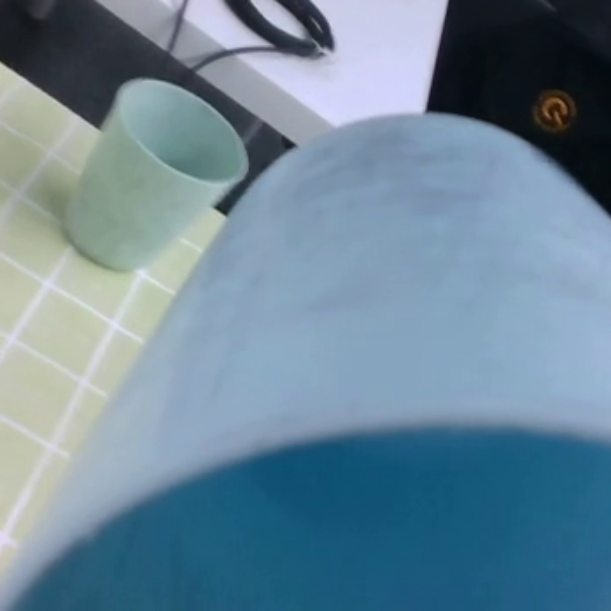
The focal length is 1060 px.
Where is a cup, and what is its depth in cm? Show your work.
Location: (147, 207)
Opposite edges: (121, 270), (197, 98)
Size in the image = √((197 − 121)² + (270 − 98)²) = 188 px
Physical size ≈ 11.5 cm
Depth = focal length × physical size / size in the image = 1060 × 11.5 / 188 = 64.8 cm
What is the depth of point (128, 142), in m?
0.590
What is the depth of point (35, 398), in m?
0.532
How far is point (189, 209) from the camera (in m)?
0.615
